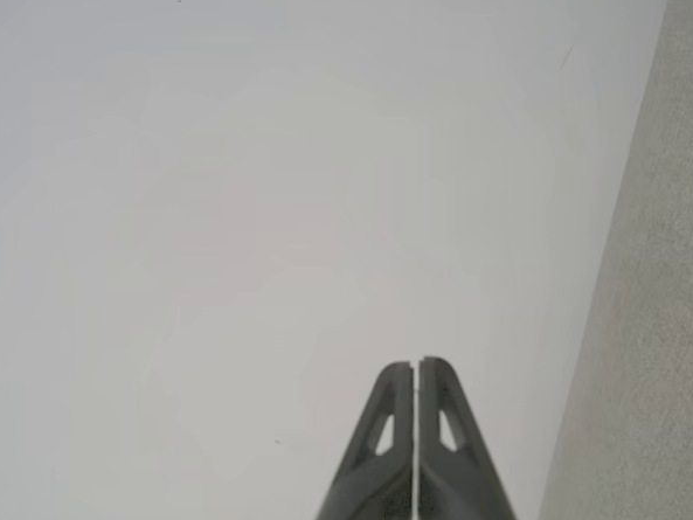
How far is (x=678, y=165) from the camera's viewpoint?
291mm

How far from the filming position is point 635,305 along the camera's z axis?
33.7 centimetres

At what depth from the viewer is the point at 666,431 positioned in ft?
0.93

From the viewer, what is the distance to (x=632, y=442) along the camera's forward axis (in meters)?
0.33

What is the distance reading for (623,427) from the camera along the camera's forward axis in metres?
0.35

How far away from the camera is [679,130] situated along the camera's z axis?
0.966 feet

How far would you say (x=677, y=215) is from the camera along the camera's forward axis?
0.29m
